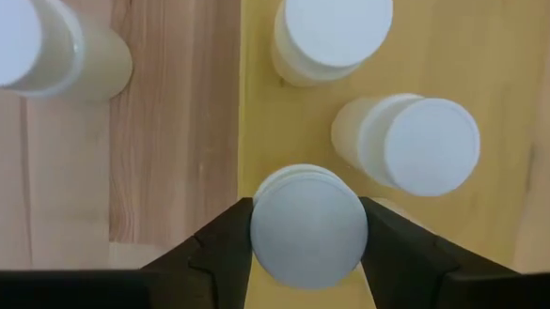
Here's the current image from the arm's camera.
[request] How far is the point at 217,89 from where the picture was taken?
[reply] 17.2cm
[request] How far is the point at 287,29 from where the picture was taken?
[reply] 10.3cm
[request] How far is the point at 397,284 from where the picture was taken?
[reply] 7.5cm
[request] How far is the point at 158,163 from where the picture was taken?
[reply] 17.7cm
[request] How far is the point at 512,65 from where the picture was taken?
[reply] 18.1cm
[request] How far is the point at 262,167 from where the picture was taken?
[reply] 18.1cm
